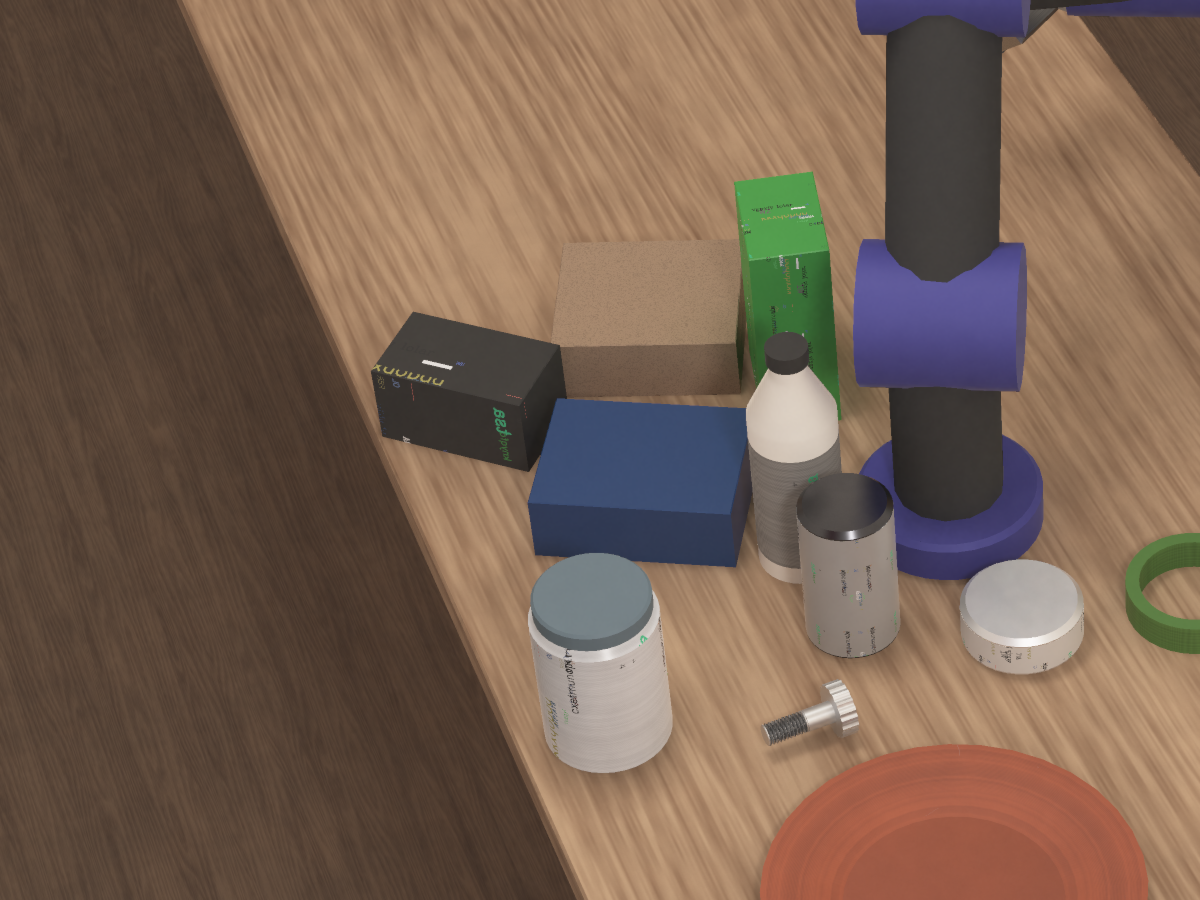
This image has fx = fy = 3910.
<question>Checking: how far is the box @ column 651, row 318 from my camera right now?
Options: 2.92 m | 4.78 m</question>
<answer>2.92 m</answer>
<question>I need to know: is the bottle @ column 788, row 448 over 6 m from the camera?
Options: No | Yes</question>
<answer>No</answer>
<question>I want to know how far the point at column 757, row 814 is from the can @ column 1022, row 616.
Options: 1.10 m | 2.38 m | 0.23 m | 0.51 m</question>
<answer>0.23 m</answer>
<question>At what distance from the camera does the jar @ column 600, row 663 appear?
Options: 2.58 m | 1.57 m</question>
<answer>2.58 m</answer>
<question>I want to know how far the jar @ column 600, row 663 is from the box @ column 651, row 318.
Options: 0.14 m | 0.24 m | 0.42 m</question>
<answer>0.42 m</answer>
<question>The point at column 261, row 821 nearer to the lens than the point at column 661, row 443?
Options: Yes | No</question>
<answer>No</answer>
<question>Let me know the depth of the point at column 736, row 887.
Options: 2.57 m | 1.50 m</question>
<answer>2.57 m</answer>
